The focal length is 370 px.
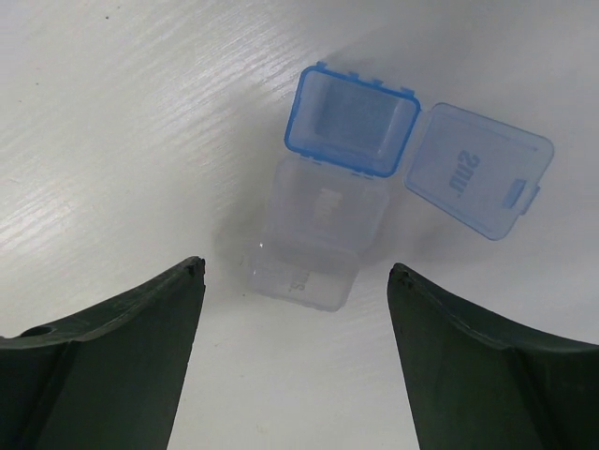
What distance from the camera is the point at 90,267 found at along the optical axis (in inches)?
6.64

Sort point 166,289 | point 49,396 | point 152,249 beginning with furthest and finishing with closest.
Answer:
point 152,249, point 166,289, point 49,396

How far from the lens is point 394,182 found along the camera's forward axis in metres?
0.142

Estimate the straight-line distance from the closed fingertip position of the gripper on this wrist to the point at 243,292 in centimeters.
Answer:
3.3

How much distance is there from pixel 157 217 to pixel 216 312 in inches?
2.09

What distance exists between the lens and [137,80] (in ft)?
0.431

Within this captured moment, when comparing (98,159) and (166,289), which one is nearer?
(166,289)

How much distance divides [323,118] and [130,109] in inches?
2.89

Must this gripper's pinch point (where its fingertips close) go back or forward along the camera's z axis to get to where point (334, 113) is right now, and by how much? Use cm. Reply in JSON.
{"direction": "back", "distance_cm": 3.1}

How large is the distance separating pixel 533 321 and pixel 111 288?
0.196 meters

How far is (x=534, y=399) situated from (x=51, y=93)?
6.66 inches

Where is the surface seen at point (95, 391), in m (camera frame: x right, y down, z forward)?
(-0.043, 0.035, 0.076)

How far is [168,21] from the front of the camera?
0.402 feet

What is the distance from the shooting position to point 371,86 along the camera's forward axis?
0.364 feet

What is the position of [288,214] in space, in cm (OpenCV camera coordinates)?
(-0.5, -0.4, 15.0)

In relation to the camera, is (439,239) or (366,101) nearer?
(366,101)

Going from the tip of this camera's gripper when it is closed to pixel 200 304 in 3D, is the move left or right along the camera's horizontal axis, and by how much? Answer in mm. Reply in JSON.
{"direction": "left", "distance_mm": 38}

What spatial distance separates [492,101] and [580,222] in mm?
63

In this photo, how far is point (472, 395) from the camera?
2.87 inches

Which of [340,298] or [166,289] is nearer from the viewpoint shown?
[166,289]

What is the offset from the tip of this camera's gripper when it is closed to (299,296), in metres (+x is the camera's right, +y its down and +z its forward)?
(0.002, 0.015, 0.018)

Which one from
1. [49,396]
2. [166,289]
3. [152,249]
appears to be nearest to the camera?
[49,396]

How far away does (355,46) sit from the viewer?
0.122 metres

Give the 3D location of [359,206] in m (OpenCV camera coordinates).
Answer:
(0.024, -0.007, 0.147)

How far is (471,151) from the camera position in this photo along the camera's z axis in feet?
0.325

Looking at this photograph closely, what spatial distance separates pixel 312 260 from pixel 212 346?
7.2 centimetres

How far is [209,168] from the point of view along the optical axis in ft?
0.473
